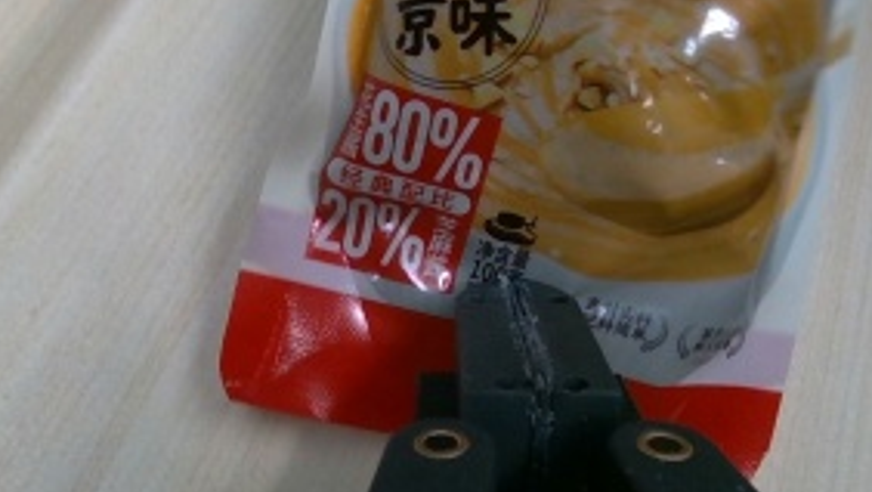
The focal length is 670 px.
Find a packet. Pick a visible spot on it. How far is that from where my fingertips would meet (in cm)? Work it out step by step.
Where the fingertips would meet: at (508, 338), depth ≈ 11.4 cm
Packet: at (555, 131), depth ≈ 10.9 cm
Forward = object depth - fingertip depth = 10.9 - 11.4 = -0.5 cm
Right of the fingertips ≈ 0.7 cm
Down from the fingertips ≈ -3.4 cm
Total distance = √(forward² + right² + down²) = √((-0.5)² + 0.7² + (-3.4)²) = 3.5 cm
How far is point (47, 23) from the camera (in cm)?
12.4
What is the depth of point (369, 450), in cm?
11.0
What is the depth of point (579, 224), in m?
0.111
